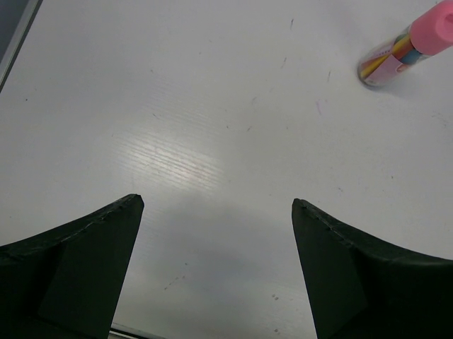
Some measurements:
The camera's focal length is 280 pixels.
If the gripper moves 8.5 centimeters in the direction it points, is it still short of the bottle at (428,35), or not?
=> yep
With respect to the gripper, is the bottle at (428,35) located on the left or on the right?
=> My answer: right.
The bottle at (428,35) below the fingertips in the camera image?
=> Nope.
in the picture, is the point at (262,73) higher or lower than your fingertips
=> In the picture, the point at (262,73) appears higher than the fingertips.
